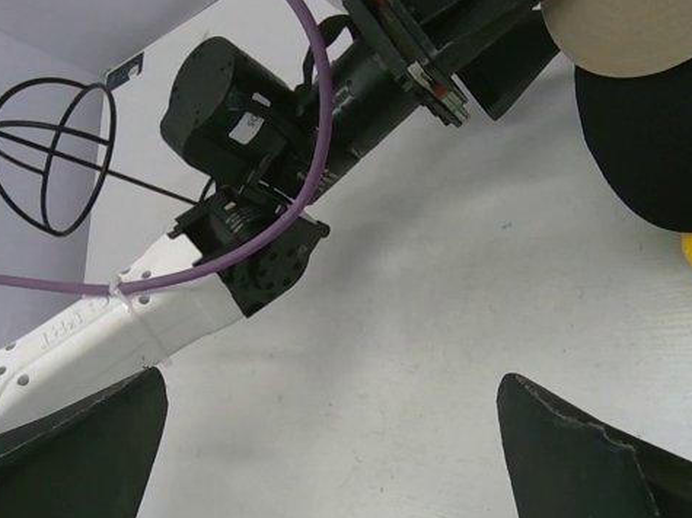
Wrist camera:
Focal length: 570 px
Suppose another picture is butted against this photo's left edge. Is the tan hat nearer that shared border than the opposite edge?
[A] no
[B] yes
A
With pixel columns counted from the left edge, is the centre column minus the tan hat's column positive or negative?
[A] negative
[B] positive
A
